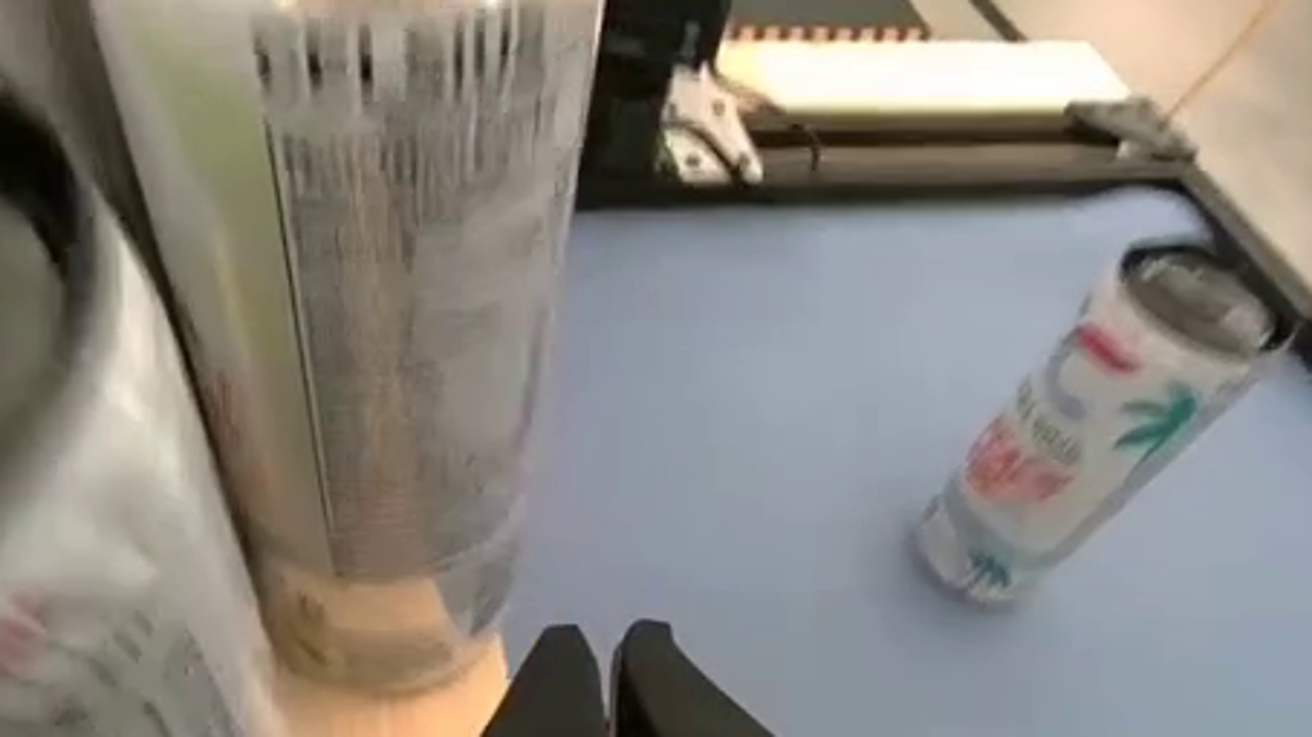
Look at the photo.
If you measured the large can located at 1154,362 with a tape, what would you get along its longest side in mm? around 153mm
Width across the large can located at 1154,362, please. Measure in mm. around 54mm
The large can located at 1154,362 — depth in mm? around 291mm
